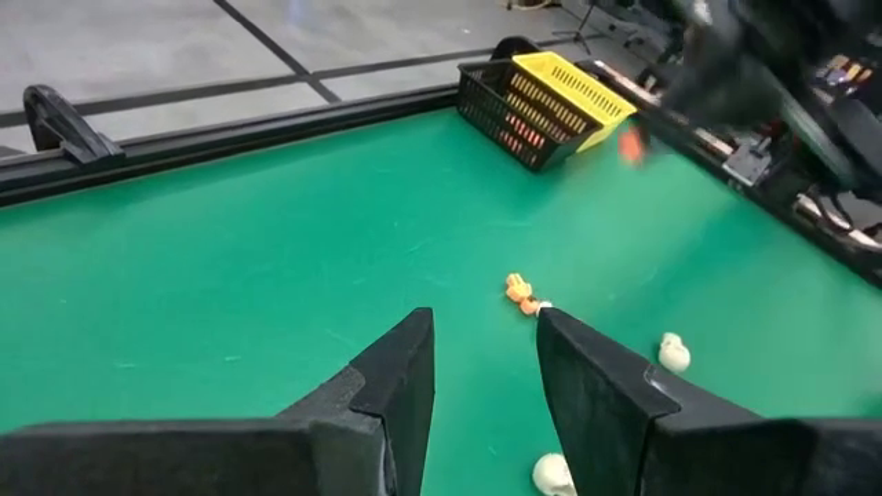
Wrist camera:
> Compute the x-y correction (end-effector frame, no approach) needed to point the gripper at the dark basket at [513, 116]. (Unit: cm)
I'd say 6 cm to the right and 3 cm up.
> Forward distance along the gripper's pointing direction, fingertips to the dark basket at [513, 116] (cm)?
About 40 cm, forward only.
